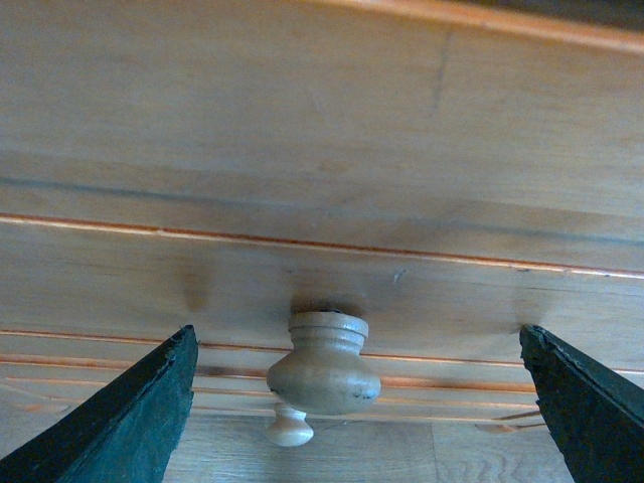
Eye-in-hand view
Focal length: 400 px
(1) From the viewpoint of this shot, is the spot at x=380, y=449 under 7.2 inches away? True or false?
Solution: False.
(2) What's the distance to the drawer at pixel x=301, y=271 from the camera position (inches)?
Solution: 2.9 inches.
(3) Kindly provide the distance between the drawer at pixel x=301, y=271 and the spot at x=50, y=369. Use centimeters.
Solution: 13.9 centimeters.
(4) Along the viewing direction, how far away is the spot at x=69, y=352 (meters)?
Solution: 0.133 meters.
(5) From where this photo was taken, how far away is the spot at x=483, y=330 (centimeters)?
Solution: 10.1 centimeters.
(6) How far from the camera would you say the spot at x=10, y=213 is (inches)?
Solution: 2.4 inches.
